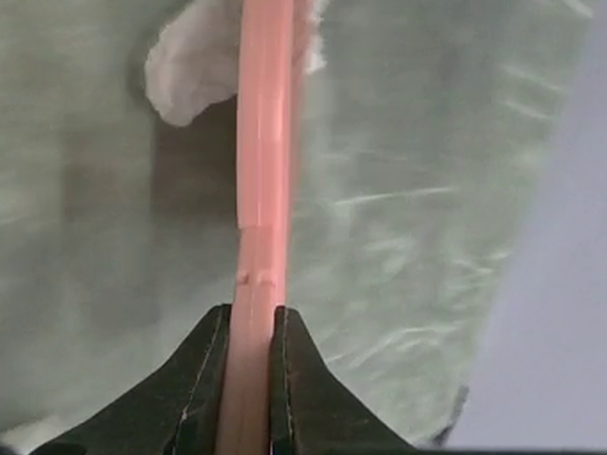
Does the camera see the surface at (4, 112) at a greater distance than the surface at (534, 27)?

No.

So which is further, the surface at (194, 260) or the surface at (264, 182)?

The surface at (194, 260).

How much extra depth does the surface at (404, 406) have over the surface at (82, 89) (cm)?

About 28.7 cm.

